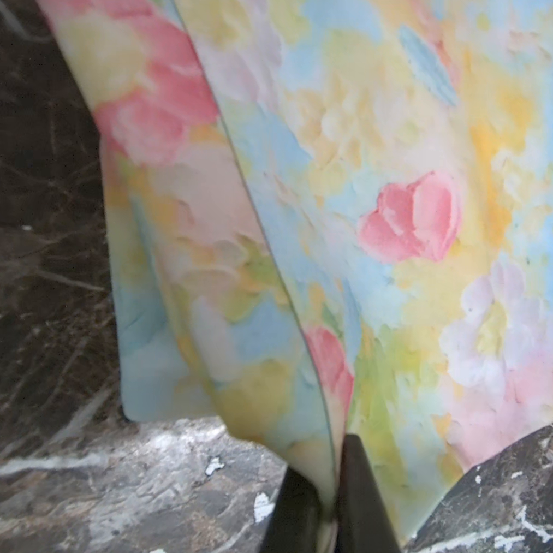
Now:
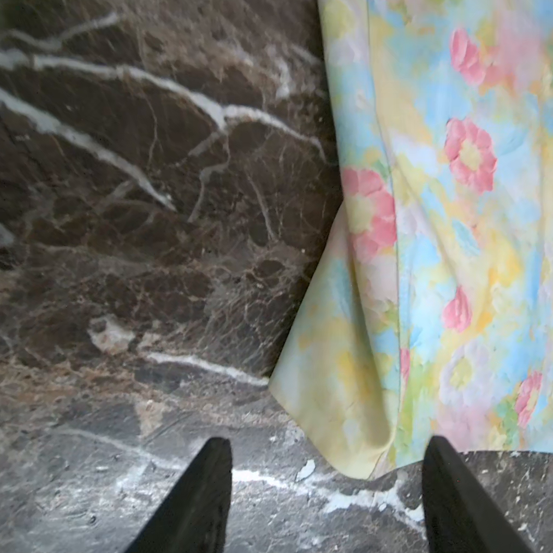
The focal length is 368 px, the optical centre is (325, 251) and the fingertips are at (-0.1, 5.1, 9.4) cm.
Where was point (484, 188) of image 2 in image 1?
out of view
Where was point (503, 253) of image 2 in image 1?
[490, 91]
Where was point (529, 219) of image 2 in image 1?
[541, 7]
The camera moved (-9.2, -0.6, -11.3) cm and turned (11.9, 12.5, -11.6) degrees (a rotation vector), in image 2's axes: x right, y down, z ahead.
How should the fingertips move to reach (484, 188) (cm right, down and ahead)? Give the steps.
Same point in image 1: out of view, so can't triangulate
Estimated depth ≈ 25.3 cm
Right of the camera ≈ 10.9 cm
Down from the camera ≈ -4.1 cm
Offset = (right, down, depth) − fingertips = (10.9, -4.1, 25.3) − (-0.1, 5.1, 9.4) = (11.0, -9.2, 15.9) cm
Is that point where the fingertips would close? no
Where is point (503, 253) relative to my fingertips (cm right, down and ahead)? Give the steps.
Same point in image 1: (490, 91)
Lens distortion: small
Without the rotation = (490, 91) rotated by (-11.9, -12.5, 11.6) degrees = (412, 207)
Shift in x = 412 − 503 = -91 px
Pixels from centre = 412 − 325 = 87 px
Depth = (focal length × move right − pixels from centre × move ahead) ÷ shift = (368 × (-9.2) − 87 × (-11.3)) ÷ (-91) = (-3385.6 − (-983.1)) ÷ (-91) = -2402.5 ÷ (-91) = 26.4 cm
Right of the camera = (x − centre x) × depth ÷ focal length = (503 − 325) × 26.4 ÷ 368 = 12.8 cm
Down from the camera = (y − centre y) × depth ÷ focal length = (253 − 251) × 26.4 ÷ 368 = 0.1 cm
Offset = (right, down, depth) − fingertips = (12.8, 0.1, 26.4) − (-0.1, 5.1, 9.4) = (12.9, -5.0, 17.0) cm
Is that point where the fingertips would close? no
